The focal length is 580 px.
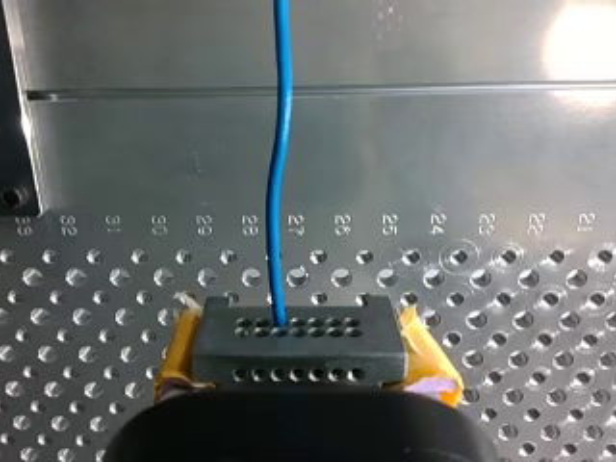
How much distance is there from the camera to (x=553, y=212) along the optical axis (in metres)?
0.244

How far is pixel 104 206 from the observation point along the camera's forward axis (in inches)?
9.76

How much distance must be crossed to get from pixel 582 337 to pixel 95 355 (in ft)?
0.738

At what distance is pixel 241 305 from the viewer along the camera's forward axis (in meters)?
0.262

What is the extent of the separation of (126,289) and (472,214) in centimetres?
15.6

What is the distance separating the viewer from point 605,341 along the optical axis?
0.263 meters

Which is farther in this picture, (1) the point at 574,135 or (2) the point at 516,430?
(2) the point at 516,430

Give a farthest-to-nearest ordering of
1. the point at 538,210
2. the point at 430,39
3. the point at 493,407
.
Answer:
the point at 493,407 > the point at 538,210 > the point at 430,39

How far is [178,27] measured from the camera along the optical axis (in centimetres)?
22.3

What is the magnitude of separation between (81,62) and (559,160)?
19.3 centimetres

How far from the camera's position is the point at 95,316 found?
0.266 m

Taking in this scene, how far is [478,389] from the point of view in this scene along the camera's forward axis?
0.896 feet

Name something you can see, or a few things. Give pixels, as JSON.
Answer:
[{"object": "blue cable", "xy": [280, 174]}]

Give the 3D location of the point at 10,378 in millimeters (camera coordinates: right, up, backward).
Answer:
(-145, -72, -278)

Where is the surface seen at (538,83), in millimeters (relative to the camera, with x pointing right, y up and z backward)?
(88, 56, -227)

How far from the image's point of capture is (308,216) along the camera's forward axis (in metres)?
0.247

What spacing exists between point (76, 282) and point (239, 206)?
0.085 metres
